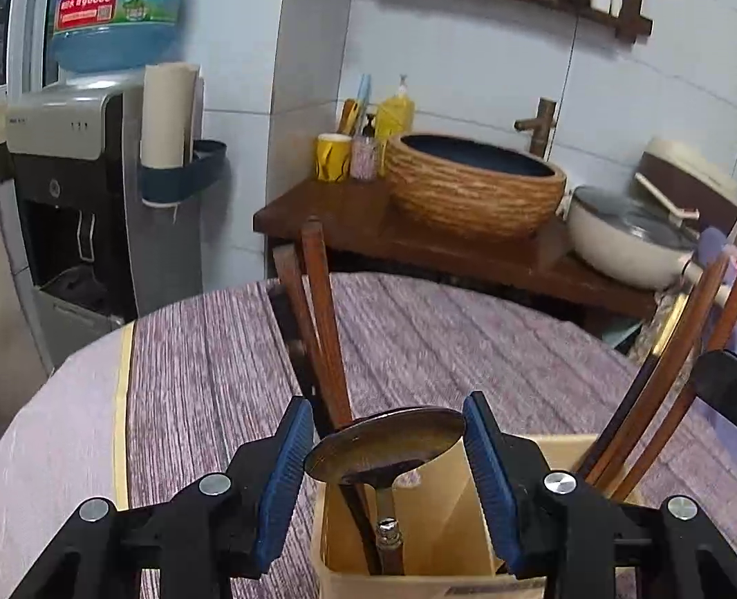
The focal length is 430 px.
1. I need to know if point <286, 235> is closer than 1.1 m to the camera.
yes
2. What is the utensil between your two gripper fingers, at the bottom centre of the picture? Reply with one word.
Spoon
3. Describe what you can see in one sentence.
A gripper is around a spoon above a yellowish utensil holder on a cloth-covered round table, with a water dispenser and a counter with a brown basin behind.
4. Which has more distance from the camera: the spoon near <386, 443> or the round table near <442, 336>?
It would be the round table.
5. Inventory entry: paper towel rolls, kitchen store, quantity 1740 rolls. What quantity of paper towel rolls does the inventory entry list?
The entry lists 1740 rolls.
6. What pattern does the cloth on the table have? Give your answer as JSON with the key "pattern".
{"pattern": "wood plank"}
